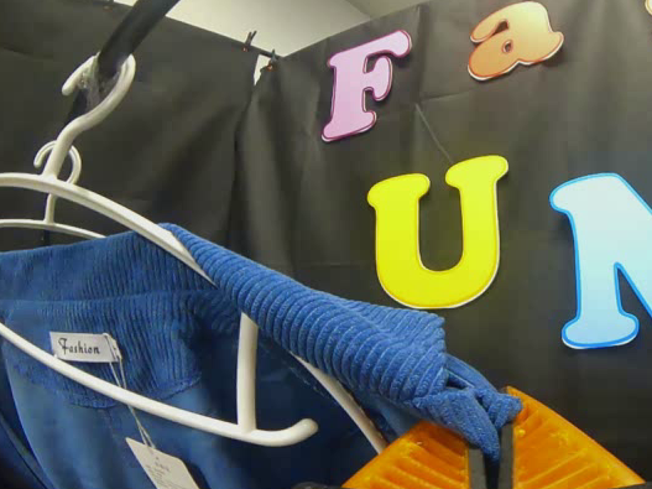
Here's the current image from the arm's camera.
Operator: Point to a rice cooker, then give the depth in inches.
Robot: Rice cooker not found
